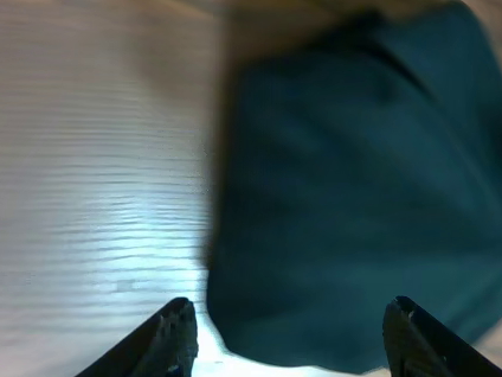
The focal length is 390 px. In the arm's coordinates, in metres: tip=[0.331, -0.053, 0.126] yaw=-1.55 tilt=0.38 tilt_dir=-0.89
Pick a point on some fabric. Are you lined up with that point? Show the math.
Fabric: at (398, 193)
Spot straight below the gripper: (220, 187)
Offset right in the picture ≈ 0.095 m
Offset up in the picture ≈ -0.002 m
Picture right, in the arm's axes = (cos(yaw), sin(yaw)) = (cos(-1.55), sin(-1.55)) = (0.021, -1.000)
Picture up, in the arm's axes = (-sin(yaw), cos(yaw)) = (1.000, 0.021)
Move = offset right · picture right + offset up · picture up = 0.095 · (0.021, -1.000) + (-0.002) · (1.000, 0.021) = (0.000, -0.095) m
Goal = tip + move = (0.331, -0.053) + (0.000, -0.095) = (0.331, -0.148) m
Distance to move = √(0.000² + (-0.095)²) = 0.095 m
Lined up (within 0.02 m)? 0.095 ≥ 0.02, so no
